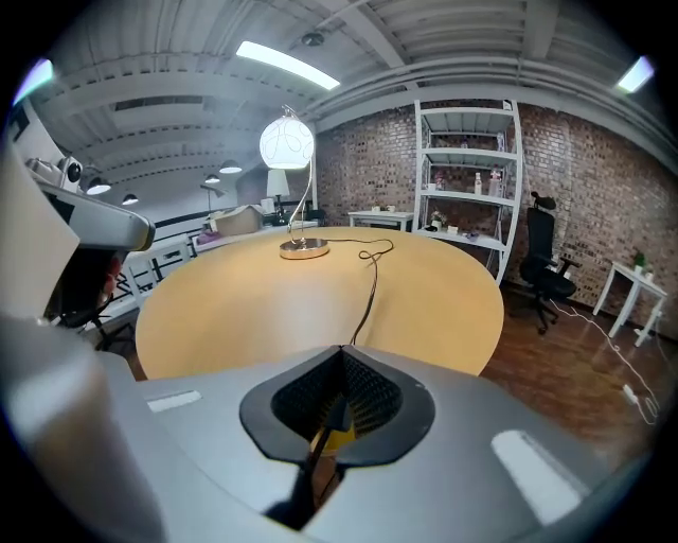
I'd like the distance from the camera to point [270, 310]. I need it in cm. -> approximately 22.7 cm
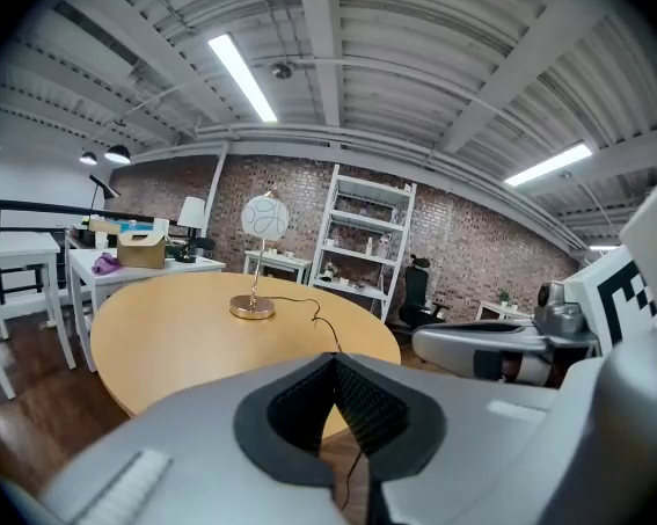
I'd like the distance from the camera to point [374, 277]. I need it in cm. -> approximately 257.2 cm
